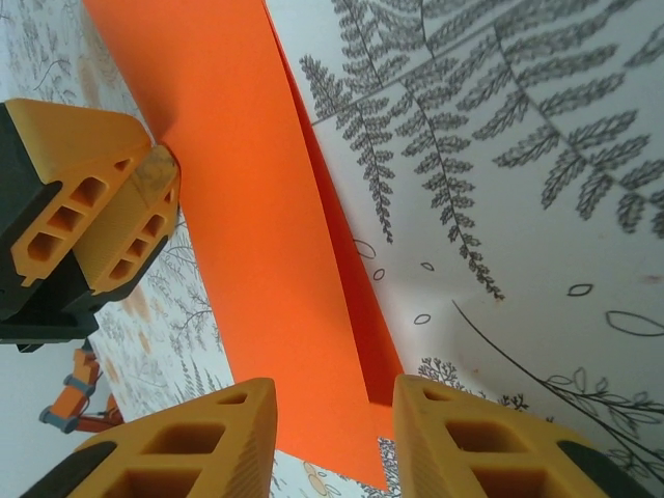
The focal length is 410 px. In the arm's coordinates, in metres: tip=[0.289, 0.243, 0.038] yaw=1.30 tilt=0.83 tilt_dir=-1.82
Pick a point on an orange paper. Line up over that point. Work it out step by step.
Orange paper: pixel (296, 308)
Spot straight below the gripper: (402, 348)
Error right in the image ≈ -0.042 m
Error up in the image ≈ -0.007 m (as if seen from straight overhead; perspective puts the point's pixel above the landing spot)
Image right, in the arm's axes = (cos(yaw), sin(yaw)) = (cos(1.30), sin(1.30)) = (0.267, 0.964)
Image up, in the arm's axes = (-sin(yaw), cos(yaw)) = (-0.964, 0.267)
Move = error right × image right + error up × image up = -0.042 × (0.267, 0.964) + (-0.007) × (-0.964, 0.267) = (-0.004, -0.042) m
Goal = tip + move = (0.289, 0.243) + (-0.004, -0.042) = (0.285, 0.201) m
Distance to move = √((-0.004)² + (-0.042)²) = 0.042 m
Lined up before moving (within 0.02 m)? 0.042 ≥ 0.02, so no
